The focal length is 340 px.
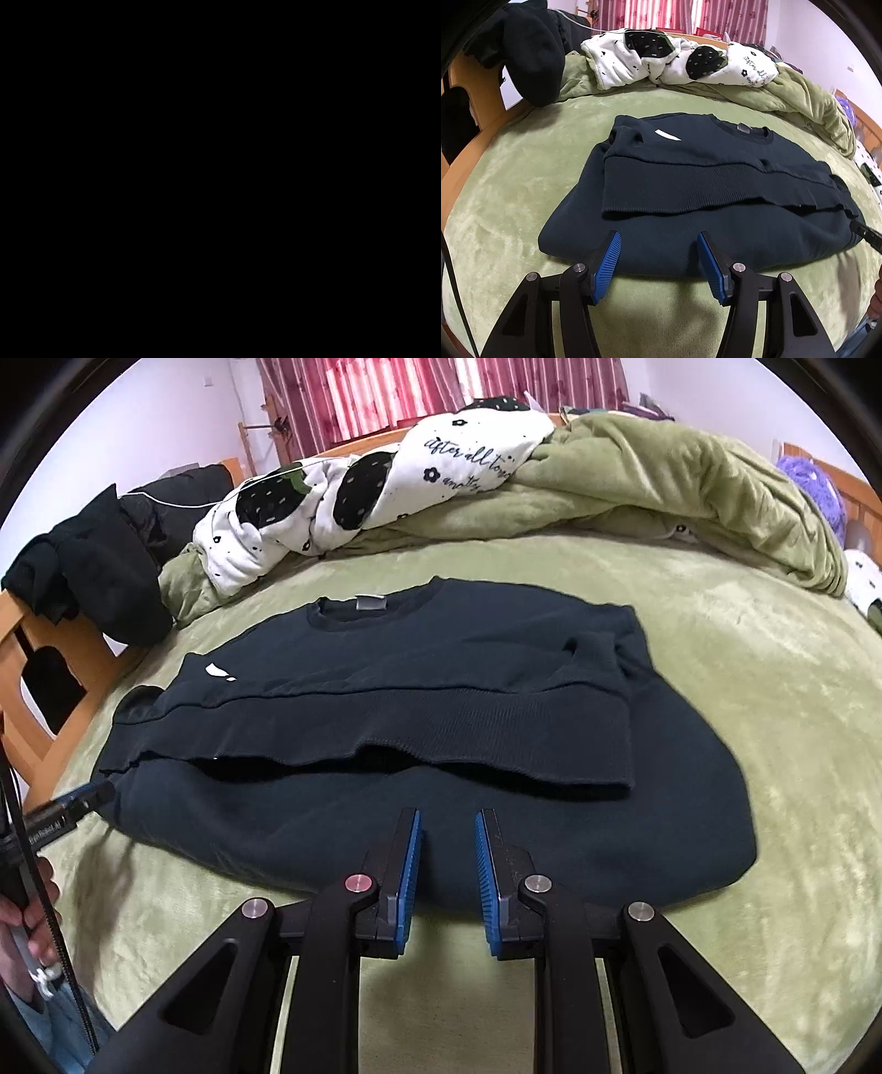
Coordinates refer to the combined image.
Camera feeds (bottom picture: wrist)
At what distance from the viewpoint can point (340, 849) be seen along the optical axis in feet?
0.439

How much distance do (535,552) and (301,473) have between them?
1.541 ft

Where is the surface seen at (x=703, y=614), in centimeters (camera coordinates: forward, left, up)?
(27.5, -27.7, 12.9)

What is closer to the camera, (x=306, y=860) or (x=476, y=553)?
(x=306, y=860)

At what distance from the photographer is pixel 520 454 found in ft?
1.335

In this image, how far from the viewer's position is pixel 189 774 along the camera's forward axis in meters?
0.174

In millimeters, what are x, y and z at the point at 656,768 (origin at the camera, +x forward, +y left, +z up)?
(150, -106, -18)

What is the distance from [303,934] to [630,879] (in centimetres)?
12.4

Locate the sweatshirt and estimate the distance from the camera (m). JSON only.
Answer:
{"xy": [276, 827], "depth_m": 0.151}

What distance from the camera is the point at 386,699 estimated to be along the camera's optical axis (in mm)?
171

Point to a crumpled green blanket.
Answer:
[690,485]

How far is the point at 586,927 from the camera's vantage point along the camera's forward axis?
2.44 inches

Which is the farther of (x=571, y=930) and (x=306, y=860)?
(x=306, y=860)

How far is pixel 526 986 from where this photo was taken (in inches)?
4.45

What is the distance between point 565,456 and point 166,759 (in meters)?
0.619

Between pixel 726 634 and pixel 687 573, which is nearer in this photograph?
pixel 726 634

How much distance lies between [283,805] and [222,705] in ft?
0.357

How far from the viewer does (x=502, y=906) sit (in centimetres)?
7.4

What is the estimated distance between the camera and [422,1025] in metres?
0.106
